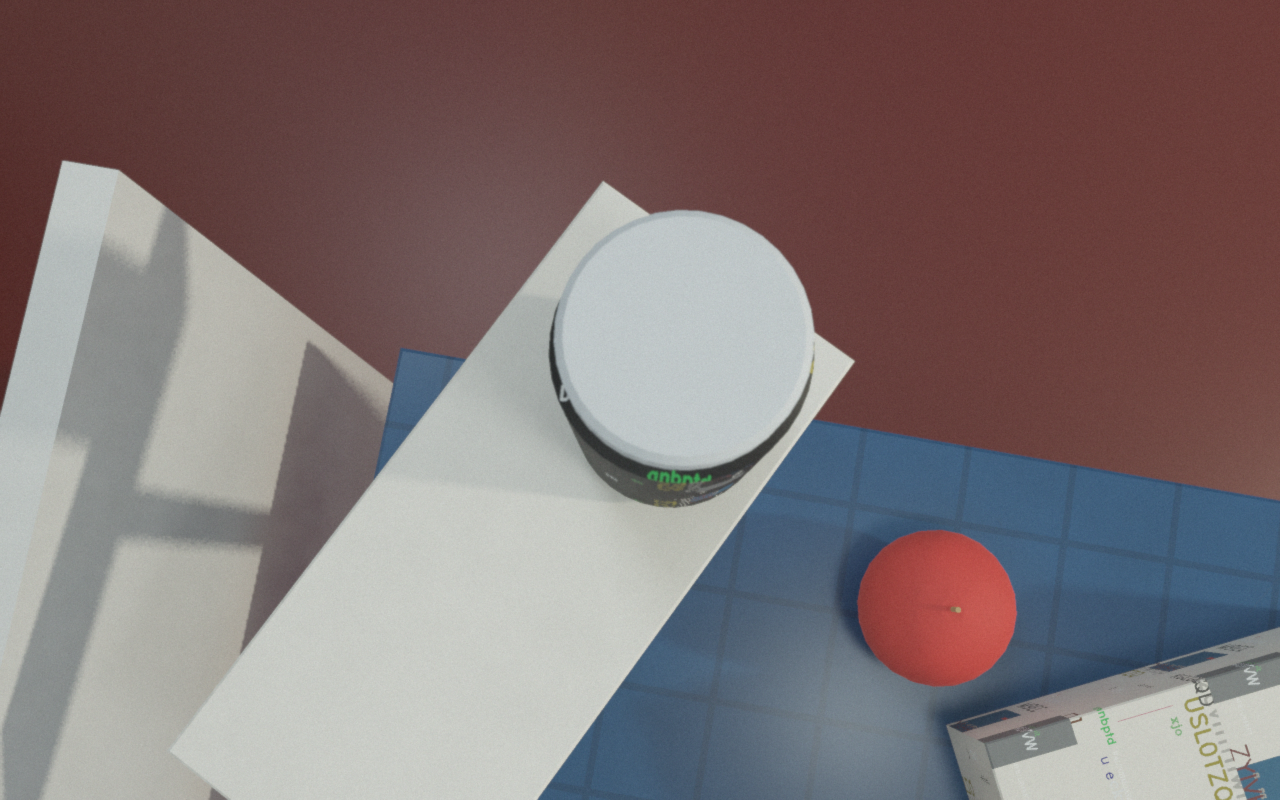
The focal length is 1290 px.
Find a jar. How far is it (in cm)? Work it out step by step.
Location: (681, 355)
Endpoints: (621, 226), (745, 474)
Span in pixels = √((745 - 621)² + (474 - 226)²) = 277 px
Physical span ≈ 6.6 cm
Distance from the camera = focal length · physical span / span in pixels = 1290 · 6.6 / 277 = 30.7 cm
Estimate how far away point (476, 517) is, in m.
0.42
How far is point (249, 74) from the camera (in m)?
1.40
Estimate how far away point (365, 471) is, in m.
0.91
